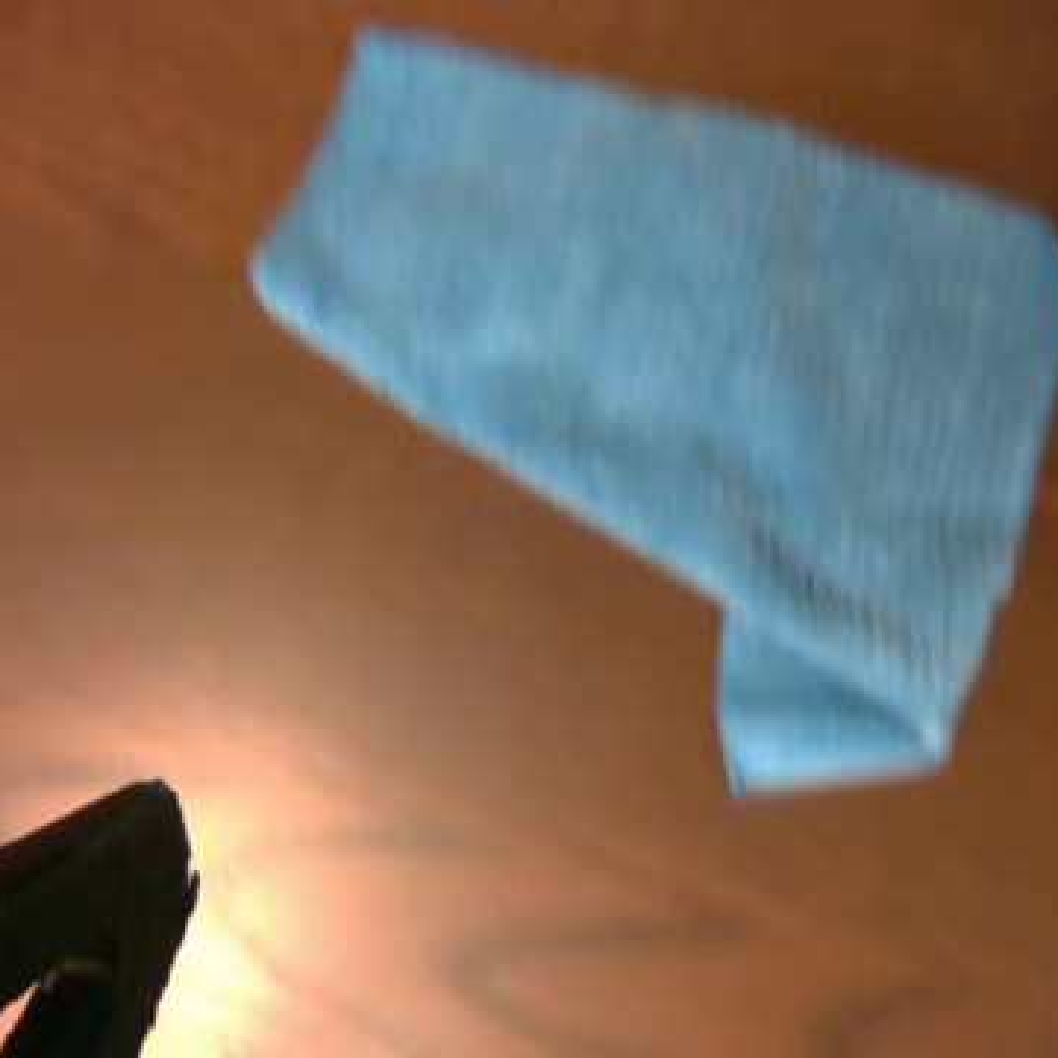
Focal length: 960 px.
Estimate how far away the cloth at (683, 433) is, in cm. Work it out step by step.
Actual size ≈ 30.2 cm
Endpoints: (259, 294), (1018, 543)
Size in the image = sqrt((1018 - 259)^2 + (543 - 294)^2) = 799 px
Depth = focal length * actual size / size in the image = 960 * 30.2 / 799 = 36.3 cm
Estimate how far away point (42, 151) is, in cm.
36.6
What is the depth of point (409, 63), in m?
0.37
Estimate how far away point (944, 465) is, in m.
0.36
